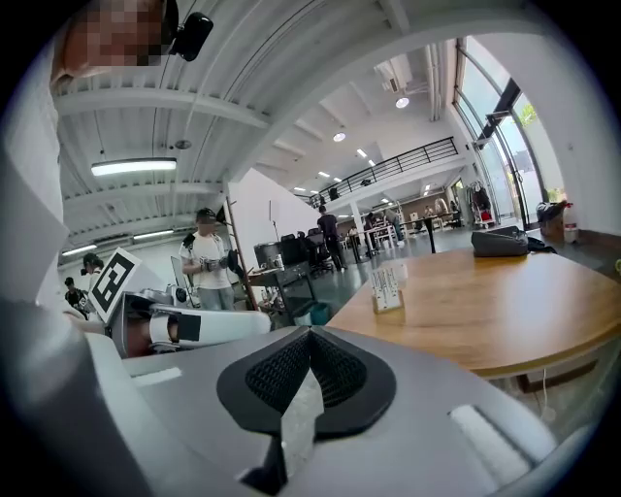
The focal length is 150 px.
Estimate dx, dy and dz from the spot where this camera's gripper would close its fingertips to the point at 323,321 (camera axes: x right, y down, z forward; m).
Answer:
(0.169, 0.766, 1.521)

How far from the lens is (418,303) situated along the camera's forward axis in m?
0.420

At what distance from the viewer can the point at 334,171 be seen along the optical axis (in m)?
7.643

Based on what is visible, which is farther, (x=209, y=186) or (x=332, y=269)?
(x=332, y=269)

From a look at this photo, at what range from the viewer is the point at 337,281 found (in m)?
2.633

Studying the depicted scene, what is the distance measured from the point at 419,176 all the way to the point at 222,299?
7134 mm

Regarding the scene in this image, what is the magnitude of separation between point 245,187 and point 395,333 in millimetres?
3682

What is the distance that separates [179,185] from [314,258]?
3.204m

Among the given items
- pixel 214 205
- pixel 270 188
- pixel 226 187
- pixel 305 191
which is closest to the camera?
pixel 226 187

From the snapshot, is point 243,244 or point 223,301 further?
point 243,244

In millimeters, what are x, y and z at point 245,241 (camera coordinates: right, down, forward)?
(-1235, -210, 2705)

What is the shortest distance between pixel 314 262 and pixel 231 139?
2805 mm

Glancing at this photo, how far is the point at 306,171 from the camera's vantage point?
7.089m

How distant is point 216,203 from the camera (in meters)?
3.338

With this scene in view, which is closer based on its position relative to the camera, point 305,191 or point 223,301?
point 223,301

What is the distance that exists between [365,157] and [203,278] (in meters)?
8.215

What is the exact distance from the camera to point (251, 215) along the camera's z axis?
313.5cm

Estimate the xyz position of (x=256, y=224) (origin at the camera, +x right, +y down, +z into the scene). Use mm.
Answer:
(-1219, -627, 3227)

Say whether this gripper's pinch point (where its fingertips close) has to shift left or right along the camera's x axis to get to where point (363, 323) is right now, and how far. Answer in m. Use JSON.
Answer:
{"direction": "right", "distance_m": 0.177}

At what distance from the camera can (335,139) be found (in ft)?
18.123

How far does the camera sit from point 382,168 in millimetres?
5708

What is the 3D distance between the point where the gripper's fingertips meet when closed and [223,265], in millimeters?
1410

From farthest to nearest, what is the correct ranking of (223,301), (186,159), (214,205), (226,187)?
(214,205) → (226,187) → (186,159) → (223,301)

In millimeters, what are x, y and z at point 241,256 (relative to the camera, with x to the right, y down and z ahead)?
(-668, 46, 1353)

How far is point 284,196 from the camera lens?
4424 mm

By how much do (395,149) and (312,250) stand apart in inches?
233.20

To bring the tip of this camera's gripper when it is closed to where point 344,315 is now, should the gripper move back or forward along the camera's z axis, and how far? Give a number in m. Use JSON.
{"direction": "forward", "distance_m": 0.399}
